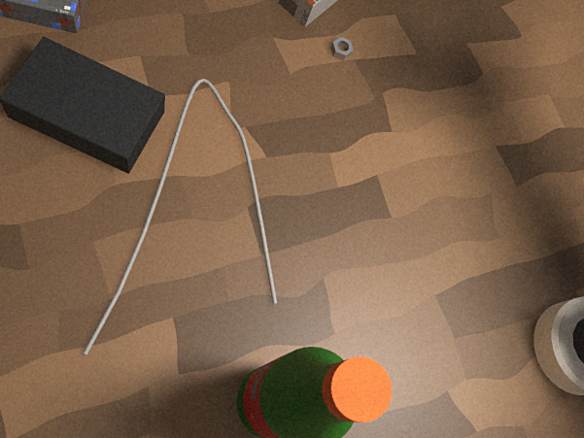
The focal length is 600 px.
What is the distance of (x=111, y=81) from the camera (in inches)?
20.48

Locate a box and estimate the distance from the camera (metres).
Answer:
[84,104], 0.508 metres

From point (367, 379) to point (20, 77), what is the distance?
0.39 metres

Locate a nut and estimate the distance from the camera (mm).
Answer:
[344, 45], 621 mm

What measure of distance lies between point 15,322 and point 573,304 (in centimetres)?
48.2

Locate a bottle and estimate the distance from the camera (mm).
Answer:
(312, 396), 315 mm

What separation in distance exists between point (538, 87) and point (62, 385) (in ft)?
1.85

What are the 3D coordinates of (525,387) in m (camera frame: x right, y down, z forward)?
(0.213, 0.154, 0.551)

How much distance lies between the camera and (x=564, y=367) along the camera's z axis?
1.739ft

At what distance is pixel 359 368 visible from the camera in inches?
11.32

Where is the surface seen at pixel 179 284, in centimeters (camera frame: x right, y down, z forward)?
(-9.7, 5.6, 51.3)

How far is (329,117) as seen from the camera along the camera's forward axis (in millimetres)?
596

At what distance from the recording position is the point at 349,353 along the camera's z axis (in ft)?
1.72

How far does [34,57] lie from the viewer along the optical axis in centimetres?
51.2

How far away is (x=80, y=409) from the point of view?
1.528 feet

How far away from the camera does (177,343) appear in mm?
497
